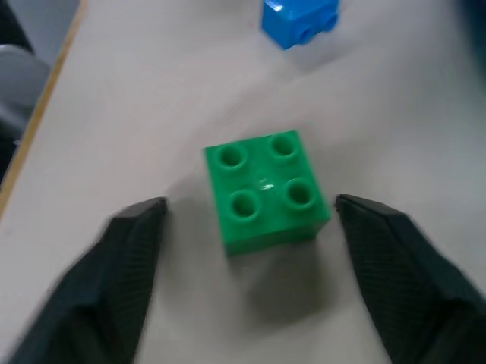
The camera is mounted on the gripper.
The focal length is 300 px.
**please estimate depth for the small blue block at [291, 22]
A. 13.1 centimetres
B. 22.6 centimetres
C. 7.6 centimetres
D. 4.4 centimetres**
A

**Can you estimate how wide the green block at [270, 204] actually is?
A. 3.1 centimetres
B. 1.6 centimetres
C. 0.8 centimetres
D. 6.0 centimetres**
A

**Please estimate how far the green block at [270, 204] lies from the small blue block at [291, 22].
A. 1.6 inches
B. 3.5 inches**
B

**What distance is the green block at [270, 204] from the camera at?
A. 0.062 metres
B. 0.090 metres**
B

